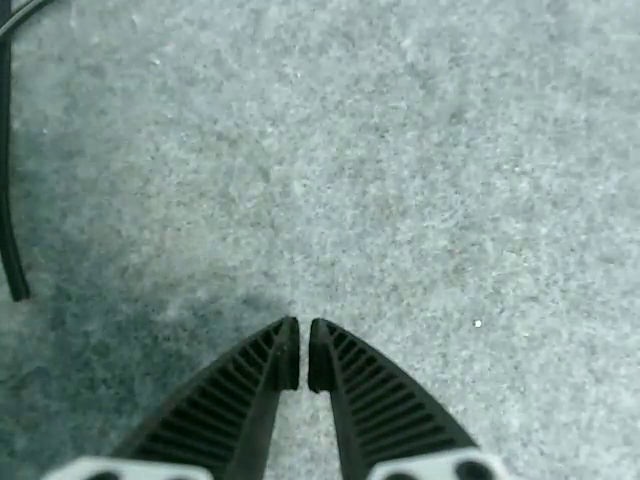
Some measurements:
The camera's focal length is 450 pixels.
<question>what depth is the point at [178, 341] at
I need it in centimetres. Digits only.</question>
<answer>13.1</answer>
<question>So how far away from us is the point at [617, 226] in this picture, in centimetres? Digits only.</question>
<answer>14.6</answer>
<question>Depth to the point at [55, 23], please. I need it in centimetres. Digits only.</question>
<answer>14.0</answer>
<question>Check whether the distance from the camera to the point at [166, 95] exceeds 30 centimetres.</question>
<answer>no</answer>
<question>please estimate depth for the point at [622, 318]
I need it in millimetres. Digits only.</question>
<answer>142</answer>
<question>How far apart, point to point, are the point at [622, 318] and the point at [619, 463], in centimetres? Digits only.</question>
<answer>4.4</answer>
